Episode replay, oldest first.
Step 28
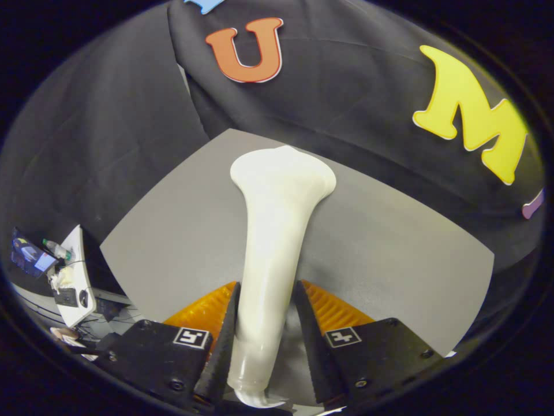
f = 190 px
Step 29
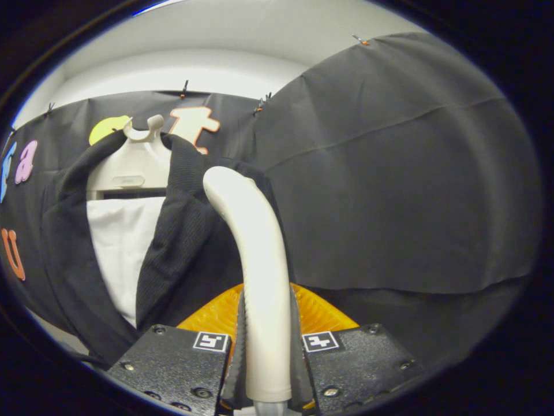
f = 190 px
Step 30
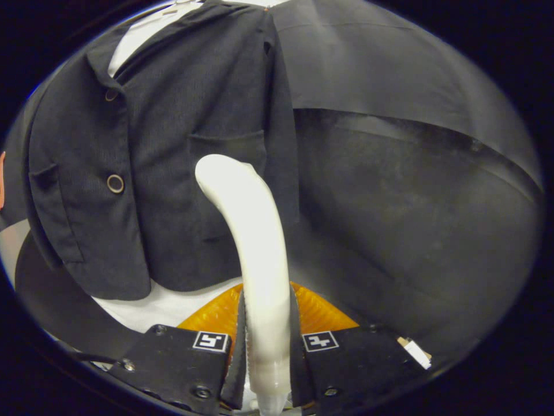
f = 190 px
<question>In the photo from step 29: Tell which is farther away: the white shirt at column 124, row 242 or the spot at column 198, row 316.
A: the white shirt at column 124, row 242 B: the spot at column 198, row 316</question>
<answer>A</answer>
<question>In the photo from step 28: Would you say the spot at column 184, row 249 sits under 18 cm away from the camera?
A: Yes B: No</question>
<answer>A</answer>
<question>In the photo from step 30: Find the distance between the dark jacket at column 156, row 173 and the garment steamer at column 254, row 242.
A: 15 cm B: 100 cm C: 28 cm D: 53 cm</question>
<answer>A</answer>
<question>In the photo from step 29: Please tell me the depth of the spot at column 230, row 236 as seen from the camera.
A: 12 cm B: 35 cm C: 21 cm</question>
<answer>C</answer>
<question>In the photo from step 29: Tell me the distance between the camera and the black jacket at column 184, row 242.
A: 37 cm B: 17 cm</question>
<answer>B</answer>
